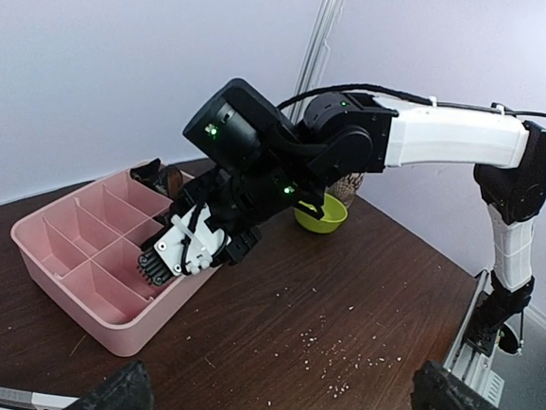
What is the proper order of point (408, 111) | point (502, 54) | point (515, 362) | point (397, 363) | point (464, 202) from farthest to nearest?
1. point (464, 202)
2. point (502, 54)
3. point (515, 362)
4. point (397, 363)
5. point (408, 111)

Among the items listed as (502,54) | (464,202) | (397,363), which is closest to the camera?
(397,363)

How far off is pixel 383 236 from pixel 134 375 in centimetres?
69.4

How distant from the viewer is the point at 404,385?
1.251ft

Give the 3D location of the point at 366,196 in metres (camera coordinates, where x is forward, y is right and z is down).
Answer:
(0.918, 0.279, -0.028)

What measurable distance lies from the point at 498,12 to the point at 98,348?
1004 mm

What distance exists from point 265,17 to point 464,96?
53.9 cm

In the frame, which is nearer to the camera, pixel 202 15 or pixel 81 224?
pixel 81 224

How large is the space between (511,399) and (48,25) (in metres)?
1.04

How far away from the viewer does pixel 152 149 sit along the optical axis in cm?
70.8

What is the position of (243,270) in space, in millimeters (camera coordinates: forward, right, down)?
(507, -48, 106)

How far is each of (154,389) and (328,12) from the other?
1.00 m

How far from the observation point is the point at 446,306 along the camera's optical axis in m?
0.55

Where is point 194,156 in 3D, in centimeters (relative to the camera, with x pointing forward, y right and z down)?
(80.9, -20.6, -12.8)

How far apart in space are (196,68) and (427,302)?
709mm

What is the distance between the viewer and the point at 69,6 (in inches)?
16.15

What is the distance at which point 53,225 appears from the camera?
0.40 meters

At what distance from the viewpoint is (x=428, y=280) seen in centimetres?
61.3

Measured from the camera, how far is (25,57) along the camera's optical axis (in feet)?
1.32

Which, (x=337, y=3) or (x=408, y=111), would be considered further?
(x=337, y=3)

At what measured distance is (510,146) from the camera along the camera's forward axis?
10.94 inches

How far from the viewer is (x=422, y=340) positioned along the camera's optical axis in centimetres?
46.3

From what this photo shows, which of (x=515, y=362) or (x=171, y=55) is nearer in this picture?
(x=515, y=362)
